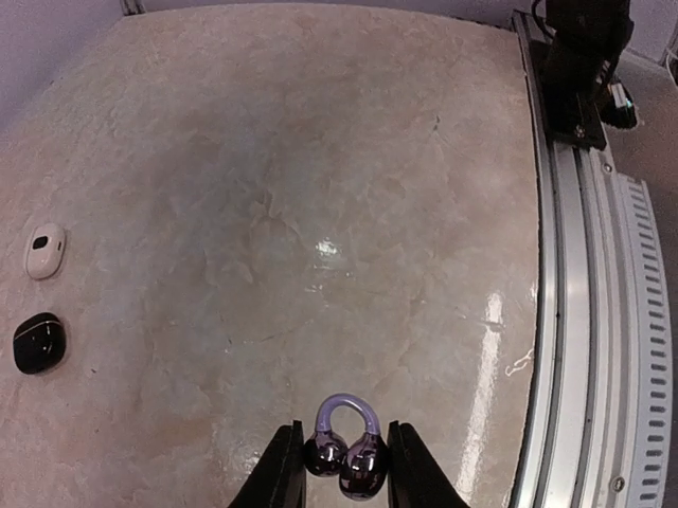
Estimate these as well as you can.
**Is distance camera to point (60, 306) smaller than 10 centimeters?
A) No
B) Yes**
A)

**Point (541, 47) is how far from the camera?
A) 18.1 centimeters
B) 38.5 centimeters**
B)

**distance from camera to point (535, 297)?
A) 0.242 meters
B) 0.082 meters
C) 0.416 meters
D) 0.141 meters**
A)

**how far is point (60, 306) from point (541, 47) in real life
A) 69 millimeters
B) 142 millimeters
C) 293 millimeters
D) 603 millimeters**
D)

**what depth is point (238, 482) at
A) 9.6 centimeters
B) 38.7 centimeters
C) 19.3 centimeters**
C)

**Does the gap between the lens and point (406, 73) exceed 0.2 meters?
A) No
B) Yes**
B)

